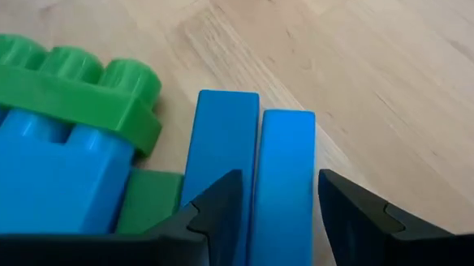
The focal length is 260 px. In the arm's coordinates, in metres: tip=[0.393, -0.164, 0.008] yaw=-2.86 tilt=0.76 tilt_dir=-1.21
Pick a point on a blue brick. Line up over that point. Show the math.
Blue brick: pixel (285, 182)
Where the gripper would land: (282, 180)
Gap right in the picture ≈ 0.001 m
Gap up in the picture ≈ 0.000 m
Picture right, in the arm's axes = (cos(yaw), sin(yaw)) = (cos(-2.86), sin(-2.86)) = (-0.961, -0.278)
Picture up, in the arm's axes = (-sin(yaw), cos(yaw)) = (0.278, -0.961)
Move = gap right × picture right + gap up × picture up = 0.001 × (-0.961, -0.278) + 0.000 × (0.278, -0.961) = (-0.001, 0.000) m
Goal = tip + move = (0.393, -0.164) + (-0.001, 0.000) = (0.392, -0.164) m
Length of the move = √((-0.001)² + 0.000²) = 0.001 m
Already lined up (within 0.02 m)? 0.001 < 0.02, so yes
